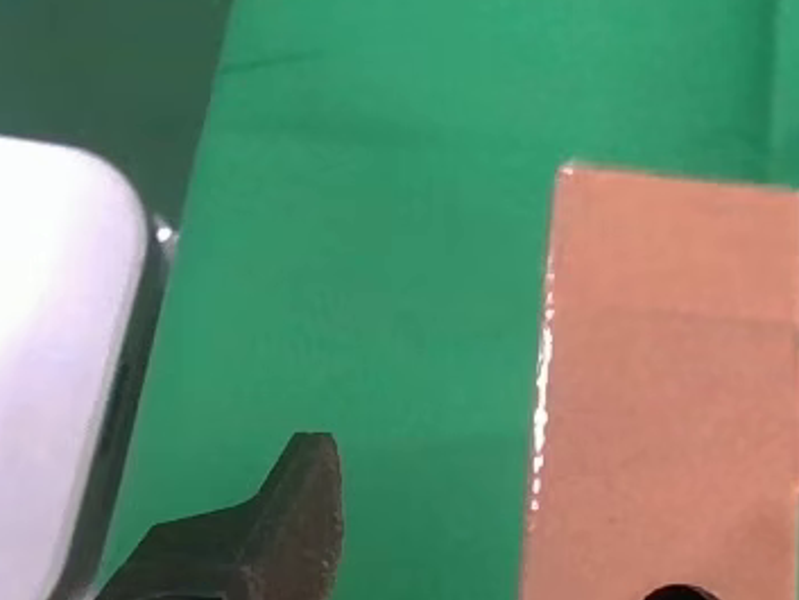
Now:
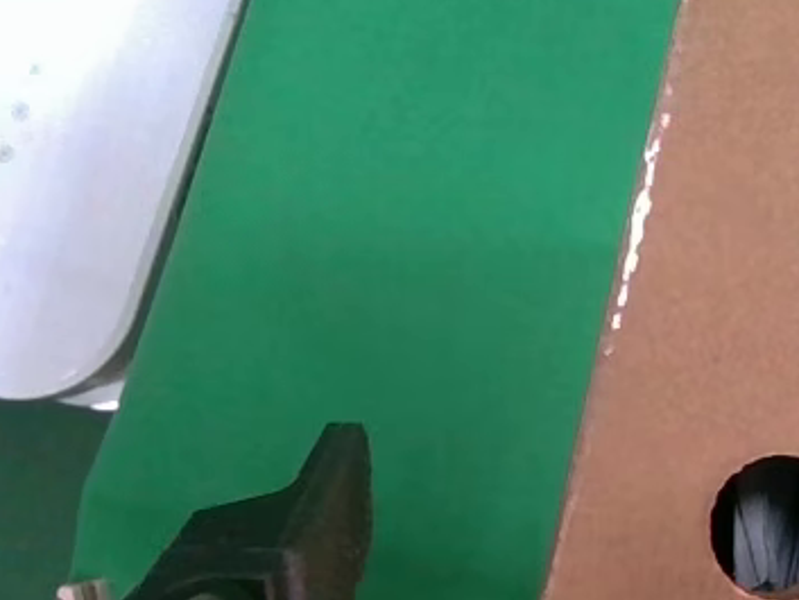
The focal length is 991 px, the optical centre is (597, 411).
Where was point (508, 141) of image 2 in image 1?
[418, 352]
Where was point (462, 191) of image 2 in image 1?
[383, 400]
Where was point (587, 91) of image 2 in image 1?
[481, 300]
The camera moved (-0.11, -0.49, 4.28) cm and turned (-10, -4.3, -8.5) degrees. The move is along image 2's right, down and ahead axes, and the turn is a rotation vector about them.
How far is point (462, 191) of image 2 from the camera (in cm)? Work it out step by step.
In image 1: (383, 400)
Lens distortion: small
Without the rotation = (383, 400) rotated by (10, 4.3, 8.5) degrees = (473, 200)
Parallax in x = 473 − 462 = 11 px
Pixels from centre = 473 − 597 = -124 px
Depth = (focal length × move right − pixels from centre × move ahead) ÷ parallax = (991 × (-0.11) − (-124) × 4.28) ÷ 11 = (-109.01 − (-530.72)) ÷ 11 = 421.71 ÷ 11 = 38.3 cm
